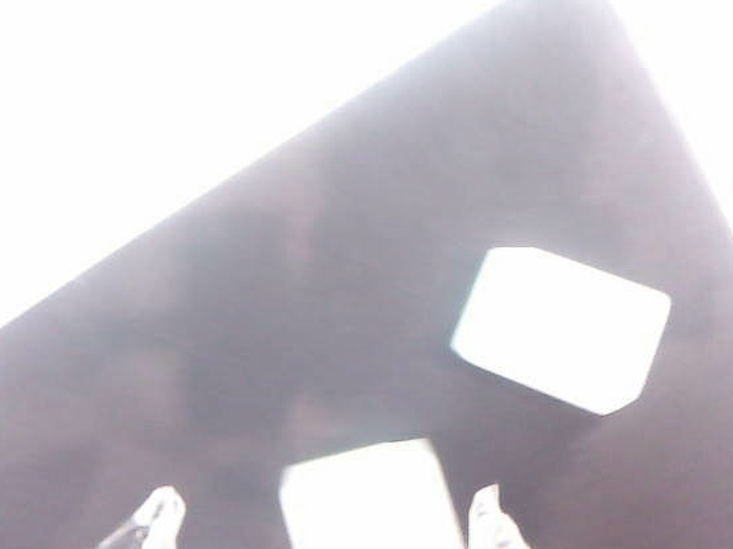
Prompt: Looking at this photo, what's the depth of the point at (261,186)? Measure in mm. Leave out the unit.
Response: 178

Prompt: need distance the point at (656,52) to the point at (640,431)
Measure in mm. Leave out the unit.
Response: 116

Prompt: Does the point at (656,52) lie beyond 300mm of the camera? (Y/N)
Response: N

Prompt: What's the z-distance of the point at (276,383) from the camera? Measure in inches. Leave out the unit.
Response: 7.1

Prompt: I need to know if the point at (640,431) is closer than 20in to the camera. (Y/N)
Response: Y

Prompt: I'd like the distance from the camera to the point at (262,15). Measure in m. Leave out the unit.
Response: 0.177

